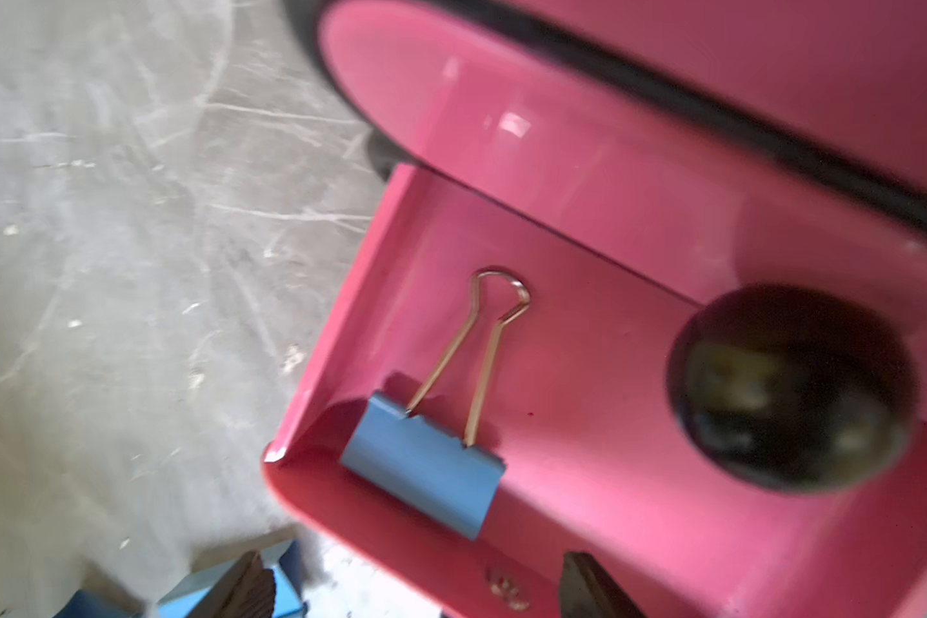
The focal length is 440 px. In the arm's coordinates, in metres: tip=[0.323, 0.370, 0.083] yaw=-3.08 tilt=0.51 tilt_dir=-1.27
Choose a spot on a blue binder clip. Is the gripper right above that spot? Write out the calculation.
Blue binder clip: at (402, 452)
Spot straight below the gripper: (430, 492)
Offset right in the picture: about -0.009 m
Offset up in the picture: about 0.012 m
Picture right, in the arm's axes = (cos(yaw), sin(yaw)) = (cos(-3.08), sin(-3.08)) = (-0.998, -0.062)
Picture up, in the arm's axes = (-sin(yaw), cos(yaw)) = (0.062, -0.998)
Move = offset right * picture right + offset up * picture up = -0.009 * (-0.998, -0.062) + 0.012 * (0.062, -0.998) = (0.010, -0.011) m
Target = tip + move = (0.323, 0.370) + (0.010, -0.011) = (0.333, 0.359) m
Length of the move = sqrt(0.010^2 + (-0.011)^2) = 0.015 m
Lined up (within 0.02 m)? 0.015 < 0.02, so yes
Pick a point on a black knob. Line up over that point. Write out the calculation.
Black knob: at (793, 391)
Spot straight below the gripper: (430, 492)
Offset right in the picture: about 0.057 m
Offset up in the picture: about 0.042 m
Picture right, in the arm's axes = (cos(yaw), sin(yaw)) = (cos(-3.08), sin(-3.08)) = (-0.998, -0.062)
Picture up, in the arm's axes = (-sin(yaw), cos(yaw)) = (0.062, -0.998)
Move = offset right * picture right + offset up * picture up = 0.057 * (-0.998, -0.062) + 0.042 * (0.062, -0.998) = (-0.054, -0.045) m
Target = tip + move = (0.323, 0.370) + (-0.054, -0.045) = (0.269, 0.325) m
Length of the move = sqrt((-0.054)^2 + (-0.045)^2) = 0.070 m
Lined up to begin with (within 0.02 m)? 0.070 >= 0.02, so no
